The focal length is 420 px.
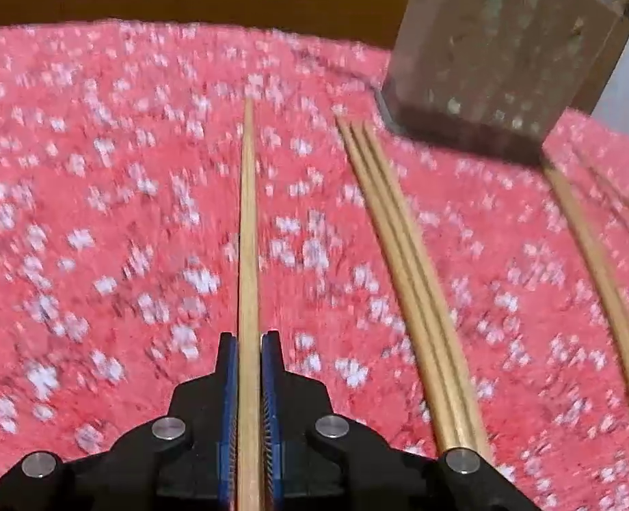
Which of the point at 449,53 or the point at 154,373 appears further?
the point at 449,53

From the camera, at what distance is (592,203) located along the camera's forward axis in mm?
291

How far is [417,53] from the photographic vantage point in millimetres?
228

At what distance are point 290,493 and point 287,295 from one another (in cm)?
11.1

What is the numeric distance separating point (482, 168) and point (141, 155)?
0.713ft

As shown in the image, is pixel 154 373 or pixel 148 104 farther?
pixel 148 104

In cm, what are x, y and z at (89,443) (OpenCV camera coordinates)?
(-7.1, 6.3, 11.4)

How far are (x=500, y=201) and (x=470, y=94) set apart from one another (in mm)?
71

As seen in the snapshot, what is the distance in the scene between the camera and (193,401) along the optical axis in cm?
8.4

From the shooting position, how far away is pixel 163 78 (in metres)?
0.253

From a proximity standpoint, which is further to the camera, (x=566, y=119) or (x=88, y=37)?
(x=566, y=119)

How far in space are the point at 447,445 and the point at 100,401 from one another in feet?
0.410

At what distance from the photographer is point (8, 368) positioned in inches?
4.68

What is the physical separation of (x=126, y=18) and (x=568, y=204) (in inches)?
52.73

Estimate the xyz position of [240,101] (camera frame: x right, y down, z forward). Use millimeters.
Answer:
(-45, -98, 253)

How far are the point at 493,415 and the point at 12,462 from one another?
18.2cm

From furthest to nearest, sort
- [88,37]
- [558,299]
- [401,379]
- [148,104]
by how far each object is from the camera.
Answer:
1. [88,37]
2. [148,104]
3. [558,299]
4. [401,379]

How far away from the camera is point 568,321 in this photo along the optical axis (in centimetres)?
20.1

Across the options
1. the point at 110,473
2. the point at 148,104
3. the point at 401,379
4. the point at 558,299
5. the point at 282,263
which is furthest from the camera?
the point at 148,104

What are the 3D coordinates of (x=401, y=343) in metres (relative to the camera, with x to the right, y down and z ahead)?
(0.037, 0.036, 0.171)

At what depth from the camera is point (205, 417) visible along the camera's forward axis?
0.258 ft

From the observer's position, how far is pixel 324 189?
21.8cm

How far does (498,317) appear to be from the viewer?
19.1cm
